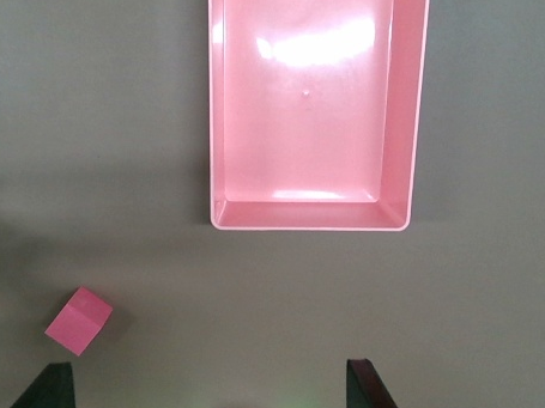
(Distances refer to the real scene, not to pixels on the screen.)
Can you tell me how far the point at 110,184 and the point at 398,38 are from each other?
432mm

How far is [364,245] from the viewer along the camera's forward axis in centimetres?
68.6

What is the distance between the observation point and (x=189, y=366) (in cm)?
72.8

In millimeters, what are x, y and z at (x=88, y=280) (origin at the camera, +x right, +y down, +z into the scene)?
(-279, 116, 685)

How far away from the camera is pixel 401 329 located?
72.4cm

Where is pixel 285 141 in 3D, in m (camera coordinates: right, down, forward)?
(0.017, -0.086, 0.641)

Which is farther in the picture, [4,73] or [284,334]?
[284,334]

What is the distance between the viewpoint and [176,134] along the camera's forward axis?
63.3cm

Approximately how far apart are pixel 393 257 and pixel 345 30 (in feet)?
1.074

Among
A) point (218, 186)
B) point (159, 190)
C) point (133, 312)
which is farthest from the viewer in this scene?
point (133, 312)

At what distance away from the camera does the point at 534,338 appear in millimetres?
735

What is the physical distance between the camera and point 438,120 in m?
0.643

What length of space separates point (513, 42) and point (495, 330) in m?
0.420

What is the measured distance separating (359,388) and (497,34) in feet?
2.020

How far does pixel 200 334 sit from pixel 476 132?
1.627 feet

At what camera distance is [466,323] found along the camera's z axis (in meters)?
0.724

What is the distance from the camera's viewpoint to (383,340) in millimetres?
727

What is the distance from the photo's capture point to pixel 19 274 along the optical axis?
0.678 meters

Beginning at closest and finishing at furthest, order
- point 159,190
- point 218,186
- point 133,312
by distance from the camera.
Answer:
point 218,186 → point 159,190 → point 133,312

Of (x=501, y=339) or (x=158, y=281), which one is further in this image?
(x=501, y=339)

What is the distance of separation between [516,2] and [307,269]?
1.474ft

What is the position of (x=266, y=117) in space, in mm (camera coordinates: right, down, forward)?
(-9, -118, 632)
